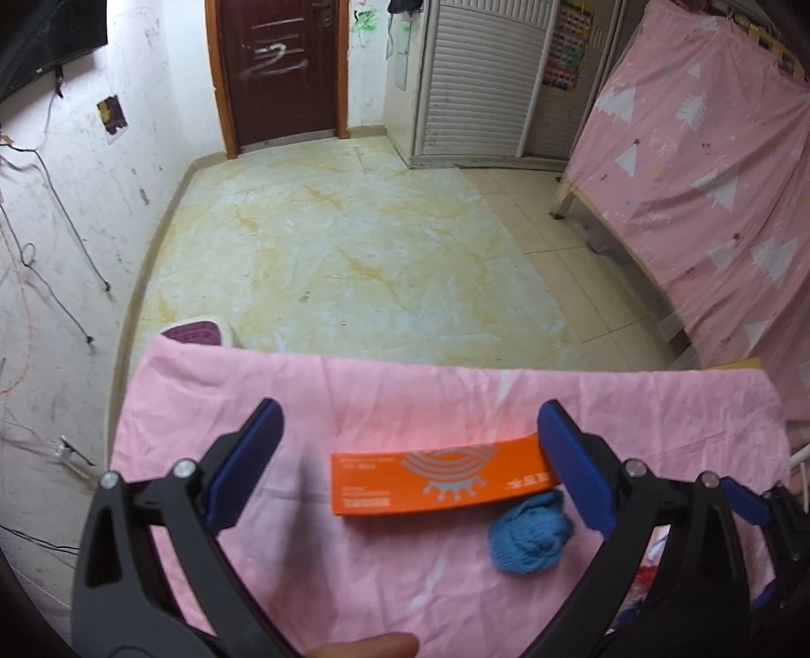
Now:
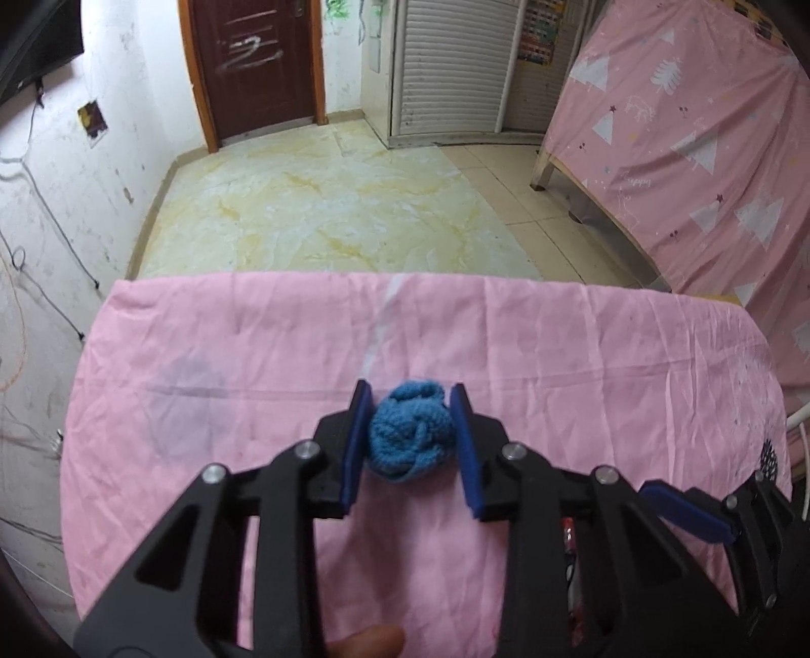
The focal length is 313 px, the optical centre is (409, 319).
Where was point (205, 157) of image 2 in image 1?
[224, 163]
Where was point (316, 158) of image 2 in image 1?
[337, 173]
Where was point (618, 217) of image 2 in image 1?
[636, 251]
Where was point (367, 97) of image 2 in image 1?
[390, 114]
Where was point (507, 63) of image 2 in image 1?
[532, 88]
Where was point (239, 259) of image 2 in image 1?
[256, 273]
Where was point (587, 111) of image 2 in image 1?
[611, 143]
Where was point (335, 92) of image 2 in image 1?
[358, 106]
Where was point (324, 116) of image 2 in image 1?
[346, 129]
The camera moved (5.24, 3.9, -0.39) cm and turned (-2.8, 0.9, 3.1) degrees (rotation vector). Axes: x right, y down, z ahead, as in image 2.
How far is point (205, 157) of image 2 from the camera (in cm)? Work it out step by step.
Same point in image 1: (224, 163)
Lens distortion: too large to triangulate
Estimated depth ≈ 165.1 cm
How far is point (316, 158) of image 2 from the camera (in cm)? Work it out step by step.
Same point in image 1: (337, 173)
Lens distortion: too large to triangulate
Estimated depth ≈ 160.5 cm
